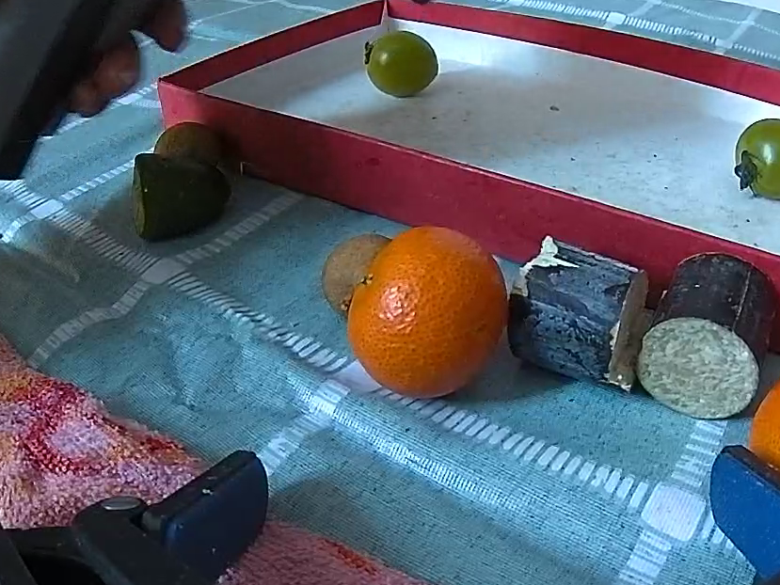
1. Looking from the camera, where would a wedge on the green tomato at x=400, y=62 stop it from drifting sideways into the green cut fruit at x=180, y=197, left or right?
left
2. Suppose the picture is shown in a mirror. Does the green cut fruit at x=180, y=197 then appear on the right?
yes
